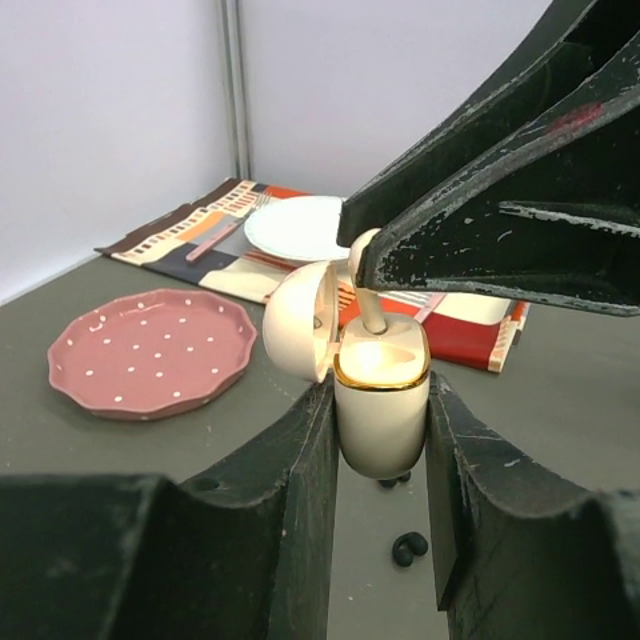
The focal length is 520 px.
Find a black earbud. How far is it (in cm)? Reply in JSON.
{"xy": [408, 546], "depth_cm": 38.1}
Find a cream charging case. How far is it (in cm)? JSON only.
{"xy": [382, 372], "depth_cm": 11.6}
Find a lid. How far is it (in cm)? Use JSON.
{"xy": [302, 310], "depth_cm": 11.0}
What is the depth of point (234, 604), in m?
0.06
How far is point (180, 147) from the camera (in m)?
0.82
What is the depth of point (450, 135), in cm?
13.7
